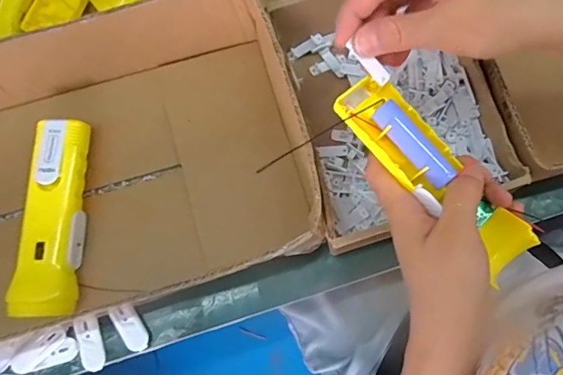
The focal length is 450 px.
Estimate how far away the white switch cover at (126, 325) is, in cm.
39.3
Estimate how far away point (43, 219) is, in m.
0.365
